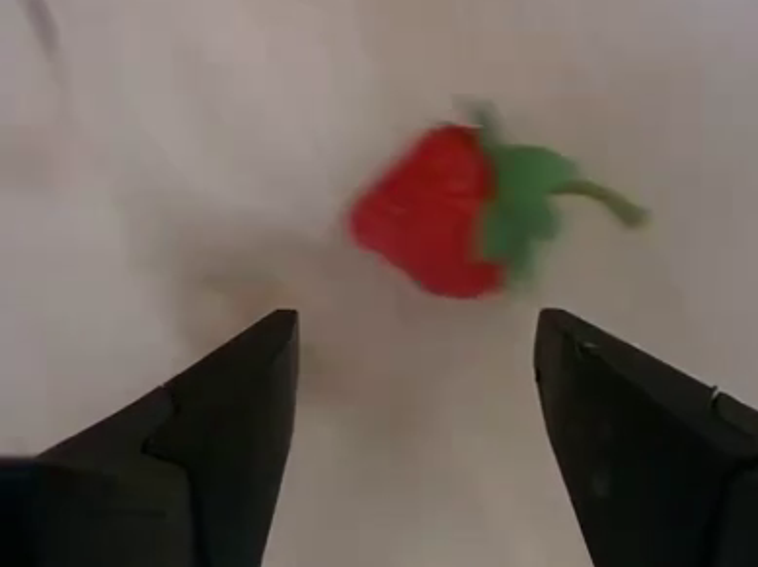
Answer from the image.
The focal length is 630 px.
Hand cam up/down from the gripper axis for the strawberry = up
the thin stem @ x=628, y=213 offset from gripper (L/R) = 5 centimetres to the right
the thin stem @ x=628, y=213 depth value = 13 centimetres
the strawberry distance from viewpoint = 12 centimetres
